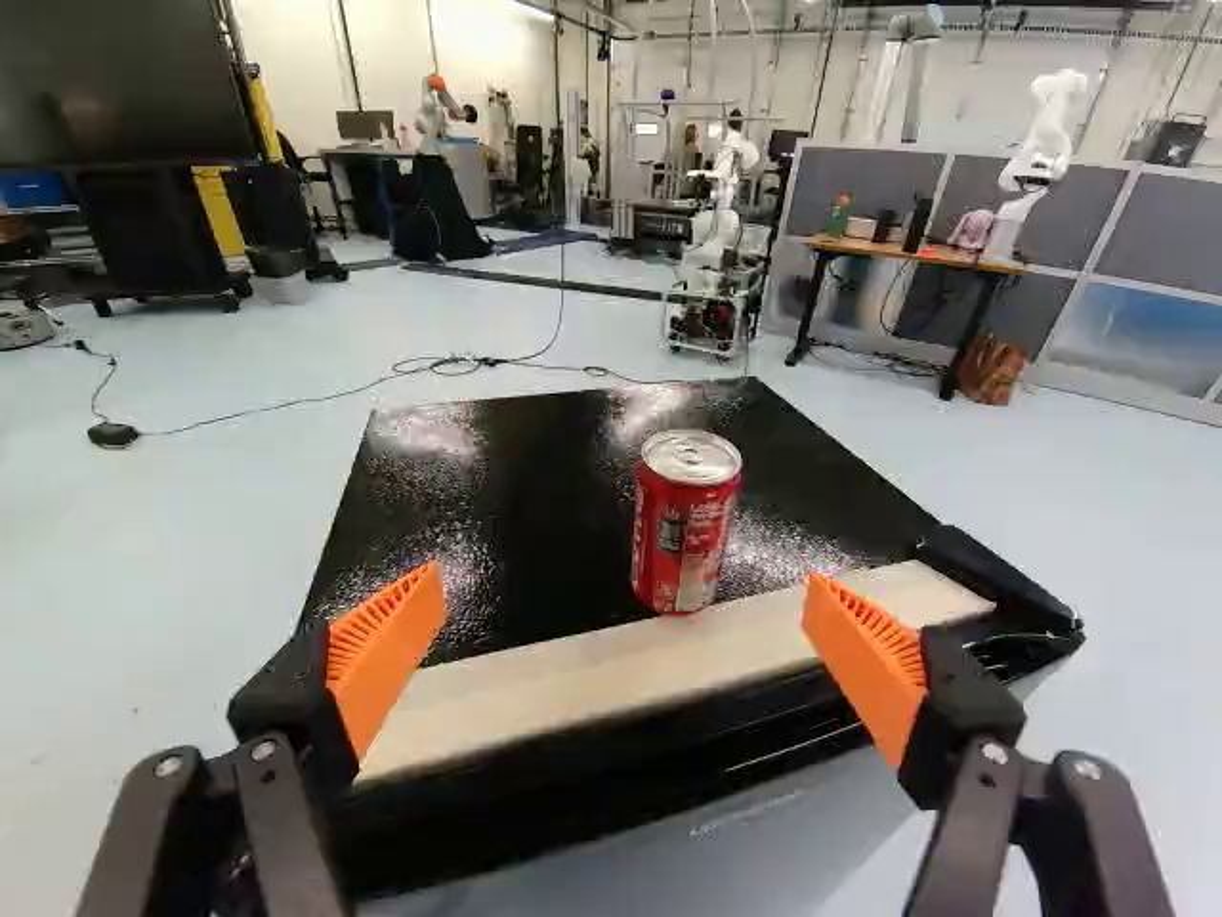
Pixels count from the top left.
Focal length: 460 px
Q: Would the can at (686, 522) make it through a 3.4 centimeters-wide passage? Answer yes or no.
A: No.
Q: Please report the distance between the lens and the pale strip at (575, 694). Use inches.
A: Around 9.7 inches.
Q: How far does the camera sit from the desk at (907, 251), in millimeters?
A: Its depth is about 2469 millimeters.
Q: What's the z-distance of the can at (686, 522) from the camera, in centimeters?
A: I'd estimate 24.1 centimeters.
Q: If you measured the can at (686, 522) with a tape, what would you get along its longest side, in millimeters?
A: Roughly 113 millimeters.
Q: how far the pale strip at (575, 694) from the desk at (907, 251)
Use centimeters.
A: Approximately 302.9 centimeters.
